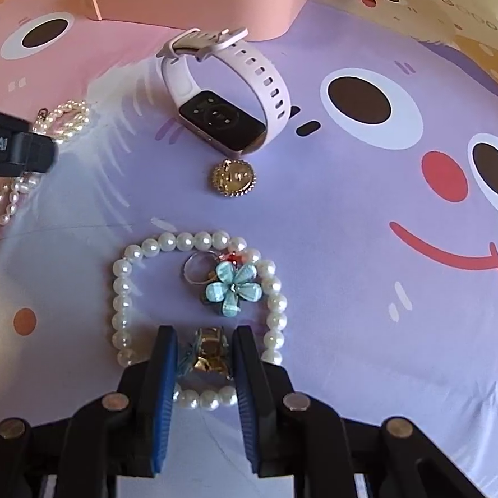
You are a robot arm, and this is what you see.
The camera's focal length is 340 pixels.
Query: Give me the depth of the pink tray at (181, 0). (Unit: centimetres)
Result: 18.3 centimetres
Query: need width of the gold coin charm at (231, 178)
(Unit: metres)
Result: 0.020 metres
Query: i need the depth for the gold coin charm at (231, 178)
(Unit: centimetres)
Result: 15.2 centimetres
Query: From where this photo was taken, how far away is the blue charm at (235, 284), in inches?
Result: 5.3 inches
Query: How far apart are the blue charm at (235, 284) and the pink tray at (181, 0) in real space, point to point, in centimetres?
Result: 18.5 centimetres
